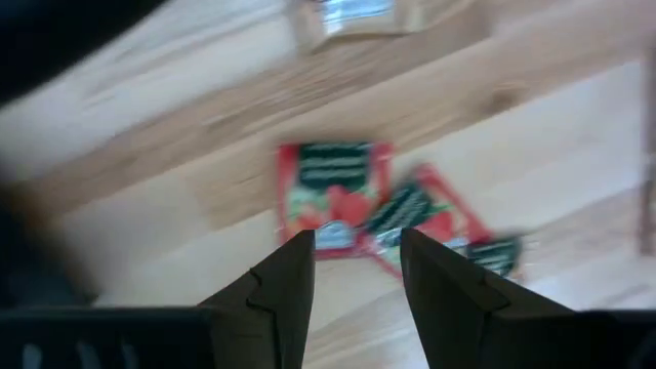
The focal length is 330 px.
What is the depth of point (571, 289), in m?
0.254
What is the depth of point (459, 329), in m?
0.068
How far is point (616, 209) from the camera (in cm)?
23.5
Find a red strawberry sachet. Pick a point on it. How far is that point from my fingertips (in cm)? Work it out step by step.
Where the fingertips would meet: pixel (360, 245), depth ≈ 11.0 cm
Red strawberry sachet: pixel (333, 173), depth ≈ 19.5 cm
Forward = object depth - fingertip depth = 19.5 - 11.0 = 8.5 cm
Right of the fingertips ≈ -0.8 cm
Down from the fingertips ≈ -2.7 cm
Distance = sqrt(forward^2 + right^2 + down^2) = sqrt(8.5^2 + (-0.8)^2 + (-2.7)^2) = 9.0 cm
